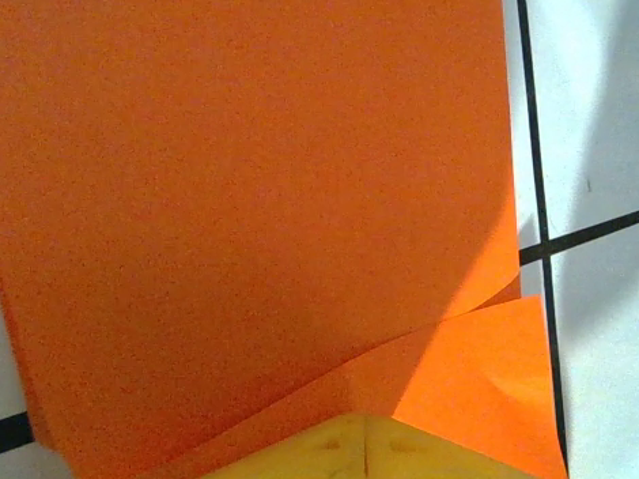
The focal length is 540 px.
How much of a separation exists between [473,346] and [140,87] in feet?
0.257

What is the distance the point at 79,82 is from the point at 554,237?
112 millimetres

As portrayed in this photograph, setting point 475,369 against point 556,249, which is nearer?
point 475,369

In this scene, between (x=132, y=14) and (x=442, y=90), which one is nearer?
(x=132, y=14)

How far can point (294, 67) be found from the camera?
0.285 feet

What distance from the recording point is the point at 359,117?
0.094 meters

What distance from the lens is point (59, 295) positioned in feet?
0.221

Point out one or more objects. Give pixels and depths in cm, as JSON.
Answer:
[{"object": "paper", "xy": [233, 163], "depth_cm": 8.0}]

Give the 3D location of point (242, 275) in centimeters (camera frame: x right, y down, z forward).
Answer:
(-1.1, 0.5, 8.1)

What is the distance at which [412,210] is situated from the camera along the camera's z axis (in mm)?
101

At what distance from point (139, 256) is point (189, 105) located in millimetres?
22

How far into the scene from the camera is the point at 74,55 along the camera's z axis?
0.068 metres

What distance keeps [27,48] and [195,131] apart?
0.022 m

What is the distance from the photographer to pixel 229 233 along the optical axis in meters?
0.080

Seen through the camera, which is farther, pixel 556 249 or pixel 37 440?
pixel 556 249

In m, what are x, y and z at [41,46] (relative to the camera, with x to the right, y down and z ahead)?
(-0.033, -0.023, 0.066)

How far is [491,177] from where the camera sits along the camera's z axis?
0.116m

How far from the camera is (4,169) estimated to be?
64 mm
